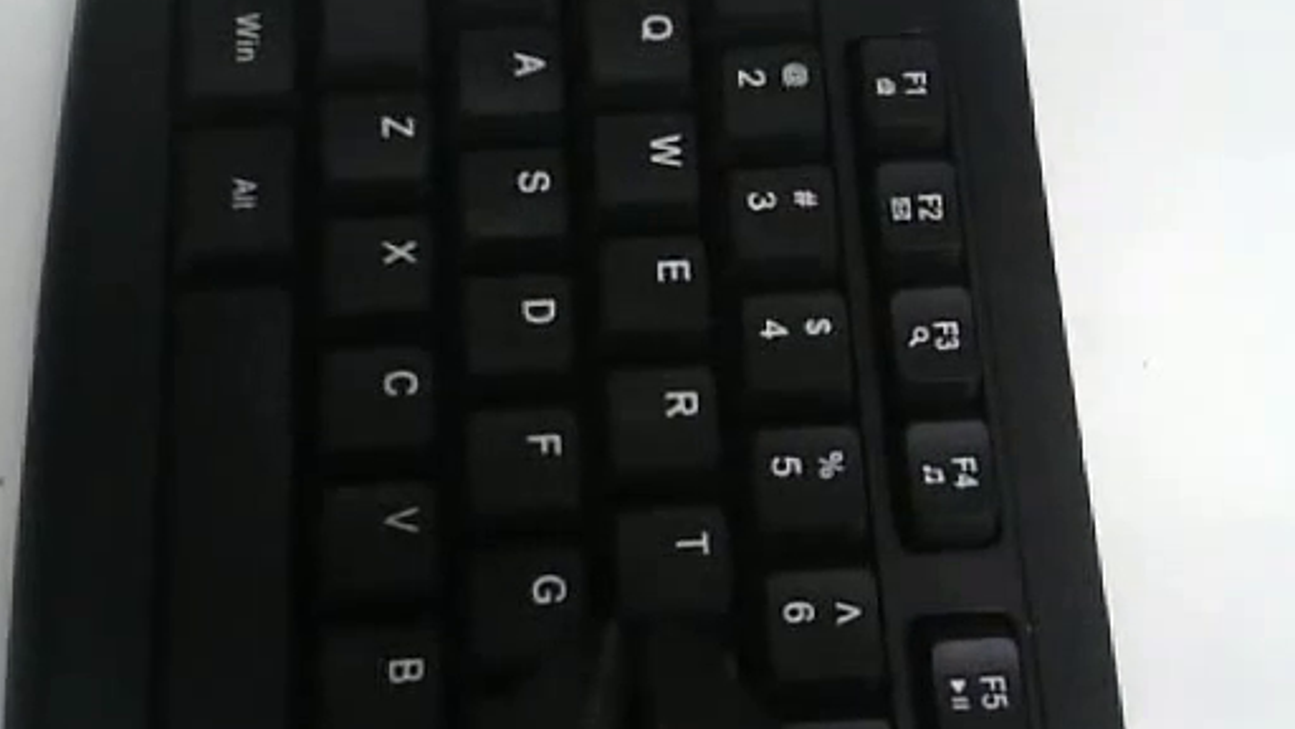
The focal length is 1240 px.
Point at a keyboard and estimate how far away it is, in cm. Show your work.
Pixel: (552, 241)
Edges: (25, 480), (1071, 385)
Span in pixels = sqrt((1071 - 25)^2 + (480 - 385)^2) = 1050 px
Real span ≈ 14.3 cm
Distance = focal length * real span / span in pixels = 1240 * 14.3 / 1050 = 16.9 cm
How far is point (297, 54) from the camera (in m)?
0.180
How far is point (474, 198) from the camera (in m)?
0.174
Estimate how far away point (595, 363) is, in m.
0.170
